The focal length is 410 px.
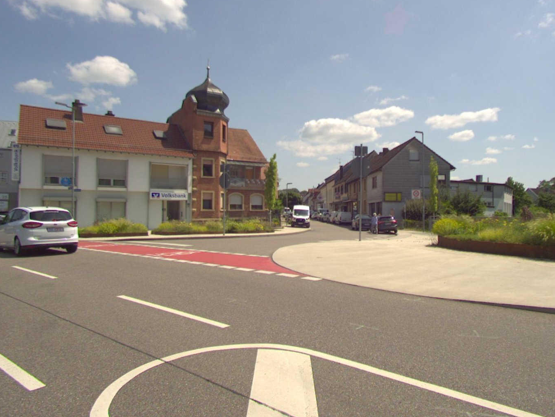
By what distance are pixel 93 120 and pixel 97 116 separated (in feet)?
2.75

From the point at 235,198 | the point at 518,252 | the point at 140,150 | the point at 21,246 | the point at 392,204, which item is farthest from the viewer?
the point at 392,204

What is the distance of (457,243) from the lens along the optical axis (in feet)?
40.4

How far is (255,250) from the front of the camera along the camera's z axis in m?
15.4

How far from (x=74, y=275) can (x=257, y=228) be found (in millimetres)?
20820

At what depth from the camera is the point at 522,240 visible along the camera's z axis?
34.2 ft

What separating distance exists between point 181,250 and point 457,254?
995 centimetres

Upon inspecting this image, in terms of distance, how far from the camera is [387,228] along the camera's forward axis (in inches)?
1278

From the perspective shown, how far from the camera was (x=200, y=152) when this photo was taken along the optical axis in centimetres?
3555

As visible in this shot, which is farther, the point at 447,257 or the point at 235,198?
the point at 235,198

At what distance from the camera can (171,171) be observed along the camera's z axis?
1410 inches

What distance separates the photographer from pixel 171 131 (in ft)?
125

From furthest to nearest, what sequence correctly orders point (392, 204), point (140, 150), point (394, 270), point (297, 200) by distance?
1. point (297, 200)
2. point (392, 204)
3. point (140, 150)
4. point (394, 270)

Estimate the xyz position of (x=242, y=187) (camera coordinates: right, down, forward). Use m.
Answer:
(-3.29, -1.94, 39.32)

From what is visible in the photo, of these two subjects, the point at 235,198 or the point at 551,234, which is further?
the point at 235,198

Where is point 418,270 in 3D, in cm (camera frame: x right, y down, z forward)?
(321, 137, 915)

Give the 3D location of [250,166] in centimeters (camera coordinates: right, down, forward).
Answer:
(-263, -401, 3977)

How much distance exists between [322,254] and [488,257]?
4.74 m

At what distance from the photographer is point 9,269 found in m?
10.8

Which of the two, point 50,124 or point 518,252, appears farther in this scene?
point 50,124

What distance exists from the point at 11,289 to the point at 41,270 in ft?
8.72

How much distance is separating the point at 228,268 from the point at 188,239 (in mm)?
12674

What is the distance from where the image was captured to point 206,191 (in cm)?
3580
